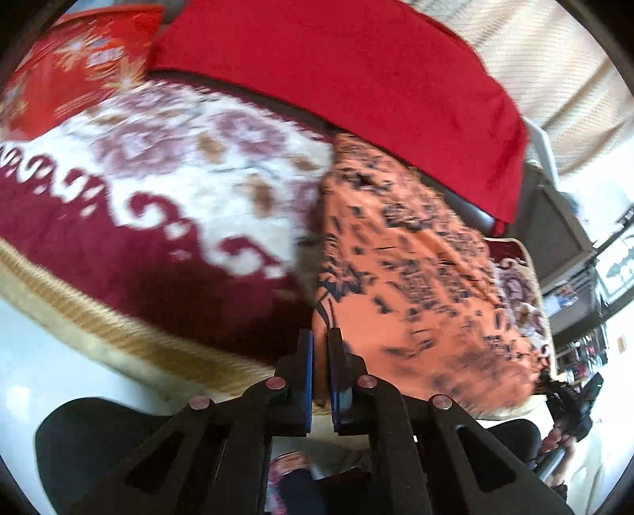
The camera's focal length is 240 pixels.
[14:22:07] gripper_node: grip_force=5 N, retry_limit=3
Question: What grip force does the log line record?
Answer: 5 N

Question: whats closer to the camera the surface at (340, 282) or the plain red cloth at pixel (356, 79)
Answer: The surface at (340, 282) is nearer.

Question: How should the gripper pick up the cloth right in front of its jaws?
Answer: Pinch a loose fold gently and lift it slowly so the cover underneath isn't dragged along.

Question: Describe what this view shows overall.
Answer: Two dark gripper jaws reach towards an orange cloth with dark markings, which lies on a maroon and cream floral cover. A plain red cloth is draped behind it, and a shiny red packet sits at the upper left. At the right, a hand holds another dark device.

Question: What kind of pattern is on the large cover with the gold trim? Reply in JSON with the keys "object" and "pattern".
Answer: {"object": "large cover with gold trim", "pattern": "flowers with curling scrolls"}

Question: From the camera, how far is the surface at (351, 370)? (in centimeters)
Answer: It's 9cm away.

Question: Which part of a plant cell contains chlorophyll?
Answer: The chloroplasts

